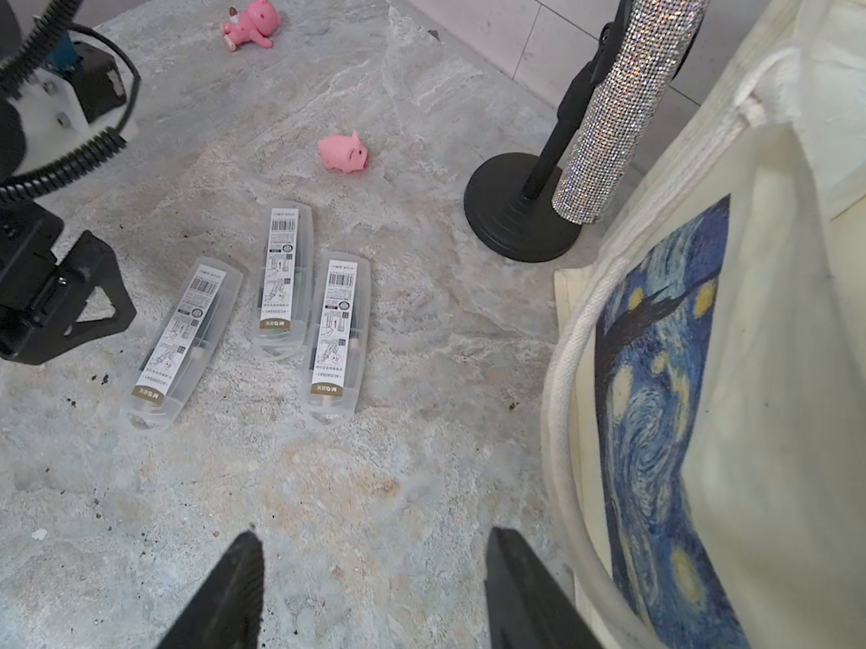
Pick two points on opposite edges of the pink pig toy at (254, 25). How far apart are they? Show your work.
True size ≈ 6.8 cm
Edges: (223, 37), (278, 17)
Size in pixels = √((278 − 223)² + (37 − 17)²) = 59 px
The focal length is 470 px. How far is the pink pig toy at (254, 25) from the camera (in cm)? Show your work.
Depth = focal length × true size / size in pixels = 470 × 6.8 / 59 = 54.2 cm
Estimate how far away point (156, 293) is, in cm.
41.3
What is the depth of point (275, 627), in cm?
30.6
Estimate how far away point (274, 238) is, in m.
0.428
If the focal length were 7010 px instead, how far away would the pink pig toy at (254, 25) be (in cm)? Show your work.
Depth = focal length × true size / size in pixels = 7010 × 6.8 / 59 = 807.9 cm
